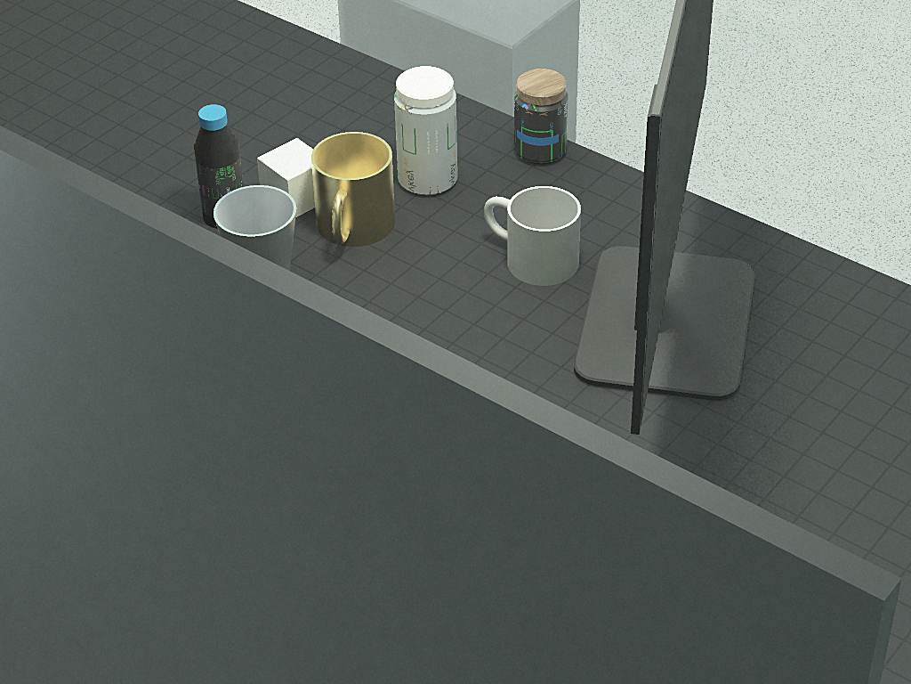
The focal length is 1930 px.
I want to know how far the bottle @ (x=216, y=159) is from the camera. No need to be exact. 2.1 m
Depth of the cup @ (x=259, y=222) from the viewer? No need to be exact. 2.1 m
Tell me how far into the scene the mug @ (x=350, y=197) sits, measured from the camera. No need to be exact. 2.1 m
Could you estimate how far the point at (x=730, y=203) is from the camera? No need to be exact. 3.6 m
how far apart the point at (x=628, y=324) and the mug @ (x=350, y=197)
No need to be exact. 0.3 m
